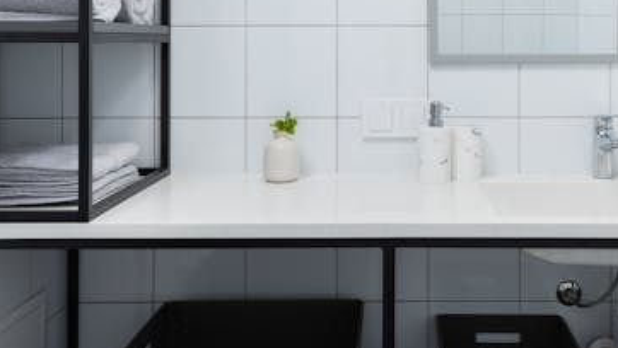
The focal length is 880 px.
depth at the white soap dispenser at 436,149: 6 ft
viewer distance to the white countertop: 5 ft
